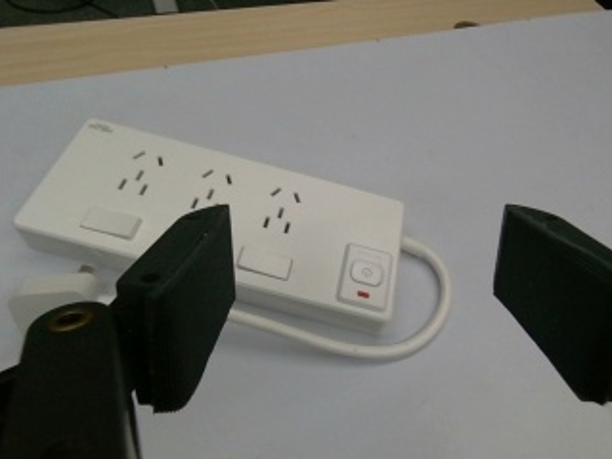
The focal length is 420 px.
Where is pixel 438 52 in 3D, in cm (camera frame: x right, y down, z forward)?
(13.1, -17.4, 39.7)

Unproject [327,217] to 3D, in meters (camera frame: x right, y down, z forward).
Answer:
(0.014, -0.008, 0.256)

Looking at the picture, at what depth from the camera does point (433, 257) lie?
0.874ft

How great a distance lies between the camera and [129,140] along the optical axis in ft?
0.881

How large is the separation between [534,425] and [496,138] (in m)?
0.226

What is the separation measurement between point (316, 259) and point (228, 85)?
0.588 feet

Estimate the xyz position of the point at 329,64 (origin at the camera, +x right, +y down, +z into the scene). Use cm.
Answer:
(2.2, -14.7, 36.8)

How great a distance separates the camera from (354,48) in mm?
383

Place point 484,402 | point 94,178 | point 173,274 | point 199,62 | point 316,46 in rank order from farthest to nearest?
1. point 316,46
2. point 199,62
3. point 94,178
4. point 484,402
5. point 173,274

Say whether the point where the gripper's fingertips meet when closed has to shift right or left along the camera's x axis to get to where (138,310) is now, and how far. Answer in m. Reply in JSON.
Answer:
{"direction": "left", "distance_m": 0.047}

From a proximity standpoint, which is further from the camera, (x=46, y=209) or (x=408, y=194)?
(x=408, y=194)

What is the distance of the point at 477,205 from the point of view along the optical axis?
0.998 feet

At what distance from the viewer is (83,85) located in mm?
321

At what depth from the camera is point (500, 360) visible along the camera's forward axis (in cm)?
24.6

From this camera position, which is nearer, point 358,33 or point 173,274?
point 173,274

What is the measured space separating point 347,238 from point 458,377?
0.345 feet

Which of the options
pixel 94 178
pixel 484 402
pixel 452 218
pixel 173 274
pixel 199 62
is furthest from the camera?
pixel 199 62

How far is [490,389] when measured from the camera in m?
0.236

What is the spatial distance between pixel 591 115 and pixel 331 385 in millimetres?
364

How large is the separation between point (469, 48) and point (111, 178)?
35.5 cm

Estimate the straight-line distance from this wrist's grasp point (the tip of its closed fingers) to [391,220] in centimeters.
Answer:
15.0

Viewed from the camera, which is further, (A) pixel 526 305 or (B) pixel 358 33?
(B) pixel 358 33

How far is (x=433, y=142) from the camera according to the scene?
33.2cm

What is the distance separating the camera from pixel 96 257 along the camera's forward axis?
0.238 m

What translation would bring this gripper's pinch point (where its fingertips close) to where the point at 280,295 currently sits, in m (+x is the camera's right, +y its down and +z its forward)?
(-0.032, 0.028, 0.116)

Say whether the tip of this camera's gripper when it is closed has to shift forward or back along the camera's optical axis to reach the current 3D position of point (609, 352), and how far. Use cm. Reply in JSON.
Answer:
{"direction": "back", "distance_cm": 4.3}

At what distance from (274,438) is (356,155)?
20.0 cm
